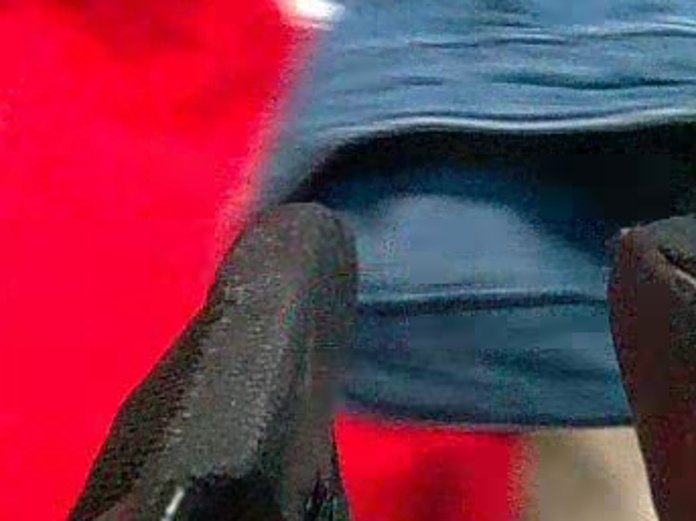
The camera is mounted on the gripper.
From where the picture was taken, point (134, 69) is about 23.6 centimetres away.
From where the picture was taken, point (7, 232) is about 20.0 centimetres away.
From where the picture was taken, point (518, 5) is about 16.9 centimetres away.
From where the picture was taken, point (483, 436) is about 17.4 centimetres away.
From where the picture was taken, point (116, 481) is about 6.4 centimetres away.
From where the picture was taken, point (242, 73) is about 23.9 centimetres away.
